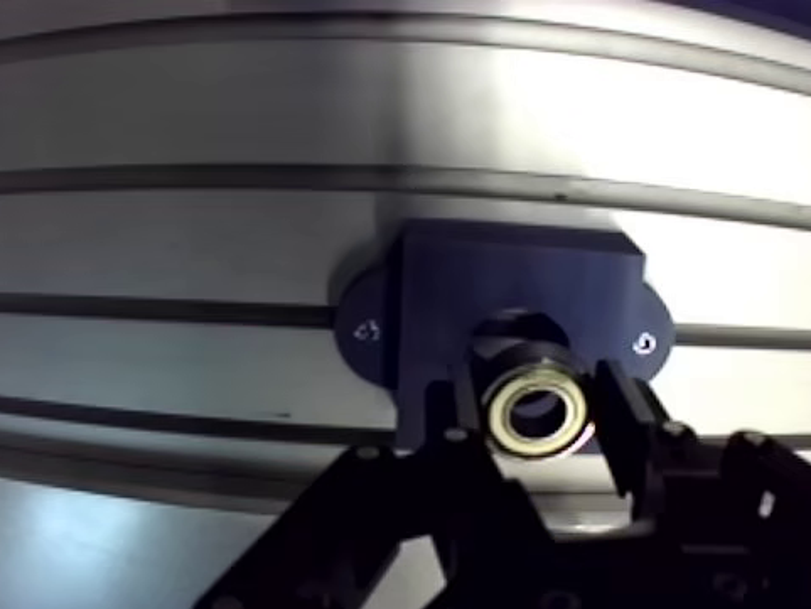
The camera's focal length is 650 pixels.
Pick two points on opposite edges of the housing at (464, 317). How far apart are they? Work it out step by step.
True size: about 10.4 cm
Edge pixels: (341, 353), (644, 266)
Size in the image = sqrt((644 - 341)^2 + (353 - 266)^2) = 315 px
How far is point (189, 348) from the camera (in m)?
0.23
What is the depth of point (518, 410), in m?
0.18
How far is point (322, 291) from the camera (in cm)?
22.1
